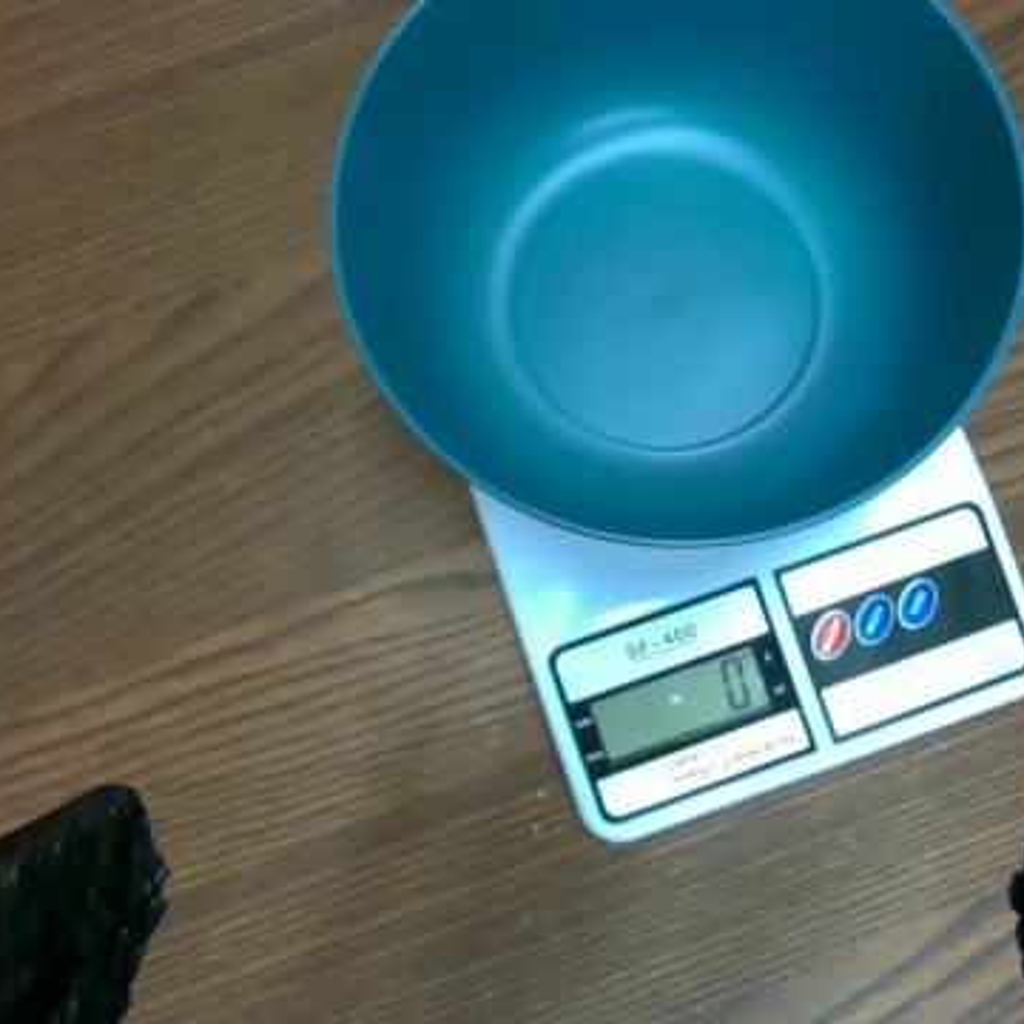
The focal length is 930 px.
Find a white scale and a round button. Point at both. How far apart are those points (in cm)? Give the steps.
White scale: pixel (740, 664), depth ≈ 28.4 cm
Round button: pixel (920, 601), depth ≈ 28.6 cm
Offset in the image plane ≈ 5.9 cm
Depth offset = 28.6 − 28.4 = 0.2 cm
Total distance = √(offset in the image plane² + depth offset²) = √(5.9² + 0.2²) = 5.9 cm
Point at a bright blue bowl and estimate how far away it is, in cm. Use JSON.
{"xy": [684, 203], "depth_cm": 28.9}
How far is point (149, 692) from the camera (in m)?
0.30
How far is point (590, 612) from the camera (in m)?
0.28
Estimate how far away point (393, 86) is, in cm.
23.3
